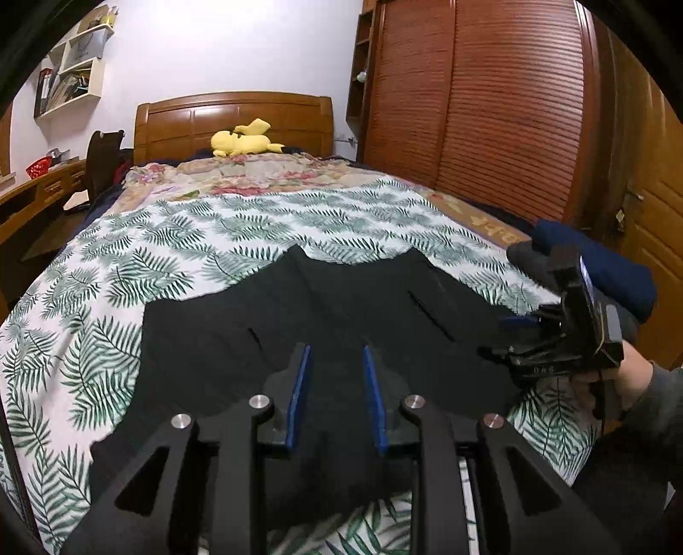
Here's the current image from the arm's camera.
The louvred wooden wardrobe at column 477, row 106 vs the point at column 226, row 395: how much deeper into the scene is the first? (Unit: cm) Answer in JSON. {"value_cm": 59.5}
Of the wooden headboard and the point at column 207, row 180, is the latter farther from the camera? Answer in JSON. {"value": false}
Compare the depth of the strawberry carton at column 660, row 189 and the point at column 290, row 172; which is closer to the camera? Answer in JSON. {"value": null}
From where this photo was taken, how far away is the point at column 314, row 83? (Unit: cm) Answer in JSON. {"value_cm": 159.1}
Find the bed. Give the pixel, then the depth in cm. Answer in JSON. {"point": [170, 238], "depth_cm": 49.6}
